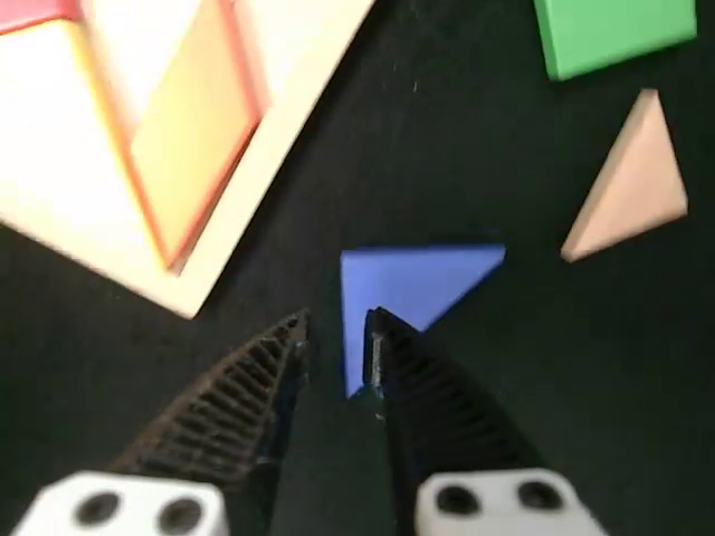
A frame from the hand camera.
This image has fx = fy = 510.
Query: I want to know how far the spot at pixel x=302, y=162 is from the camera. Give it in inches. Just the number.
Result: 5.8
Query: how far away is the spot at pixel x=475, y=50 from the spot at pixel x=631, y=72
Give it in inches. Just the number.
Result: 1.7
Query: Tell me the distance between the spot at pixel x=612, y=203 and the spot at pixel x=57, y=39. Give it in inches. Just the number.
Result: 6.1
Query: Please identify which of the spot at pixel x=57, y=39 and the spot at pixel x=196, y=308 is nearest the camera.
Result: spot at pixel x=57, y=39
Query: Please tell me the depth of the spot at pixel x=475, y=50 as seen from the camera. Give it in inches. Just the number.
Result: 5.4
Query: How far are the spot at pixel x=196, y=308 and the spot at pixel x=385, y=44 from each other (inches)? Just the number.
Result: 3.7
